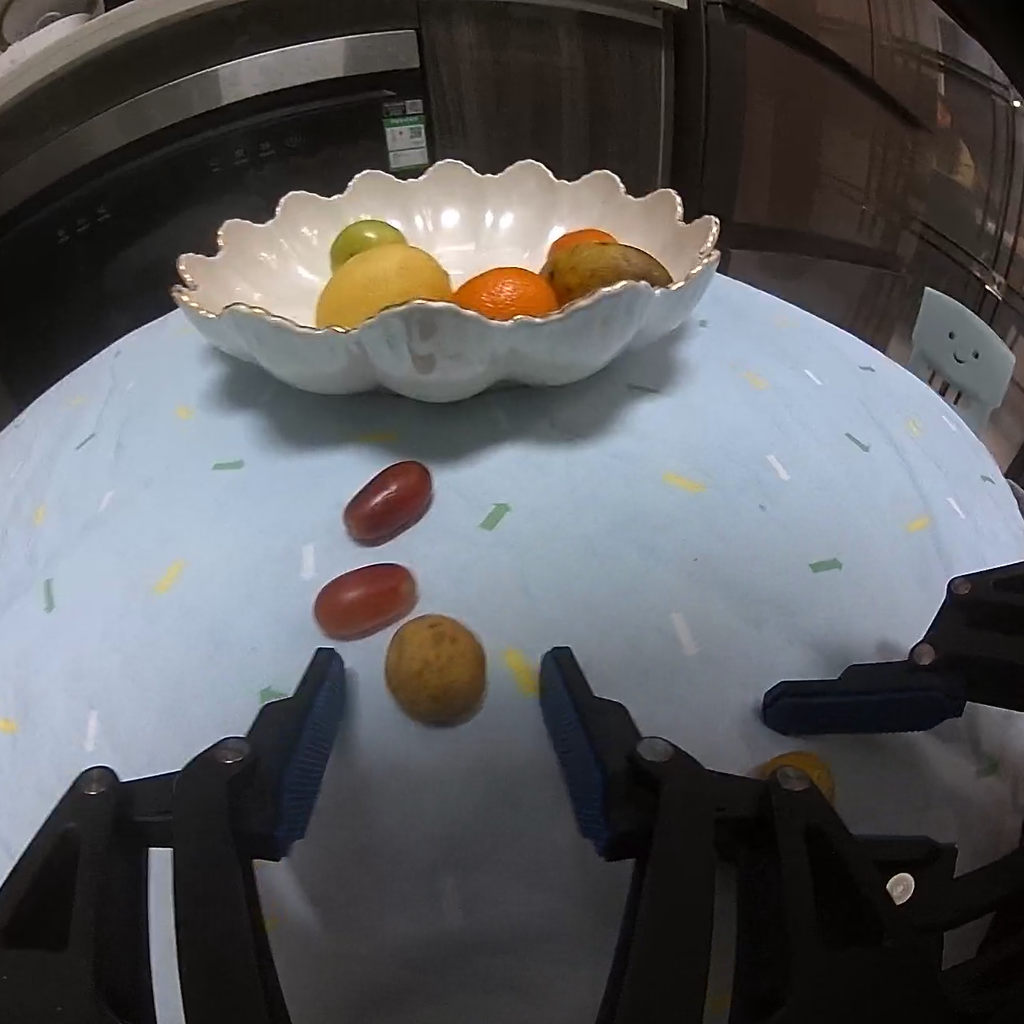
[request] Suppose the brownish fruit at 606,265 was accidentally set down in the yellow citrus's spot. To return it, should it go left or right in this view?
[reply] right
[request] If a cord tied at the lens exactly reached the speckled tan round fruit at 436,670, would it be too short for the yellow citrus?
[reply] yes
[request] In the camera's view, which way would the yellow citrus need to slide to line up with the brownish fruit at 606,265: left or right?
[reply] right
